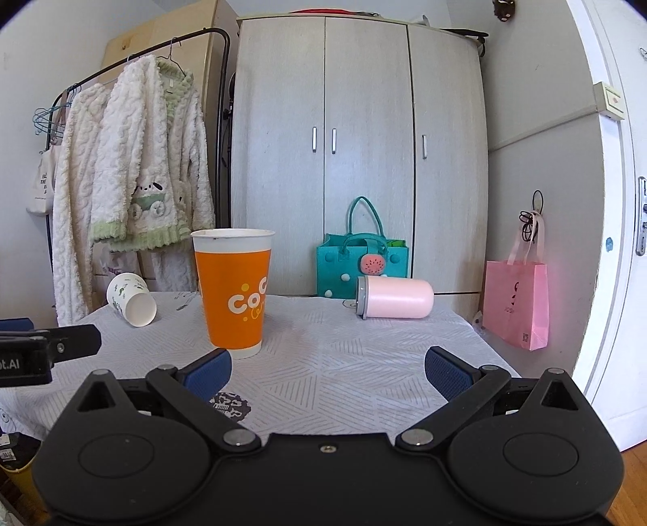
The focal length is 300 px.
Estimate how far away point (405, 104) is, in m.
1.010
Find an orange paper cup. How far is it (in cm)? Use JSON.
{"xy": [232, 258], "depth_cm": 27.8}
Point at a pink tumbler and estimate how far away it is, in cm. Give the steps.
Position in the image: (383, 296)
Edge pixels: (356, 297), (433, 297)
Apparent span = 433 − 356 = 77 px
Actual span ≈ 11.4 cm
Depth = focal length × actual span ÷ apparent span = 300 × 11.4 ÷ 77 = 44.4 cm
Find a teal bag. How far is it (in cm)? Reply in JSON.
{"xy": [340, 264], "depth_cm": 94.8}
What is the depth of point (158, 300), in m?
0.481
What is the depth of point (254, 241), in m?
0.284
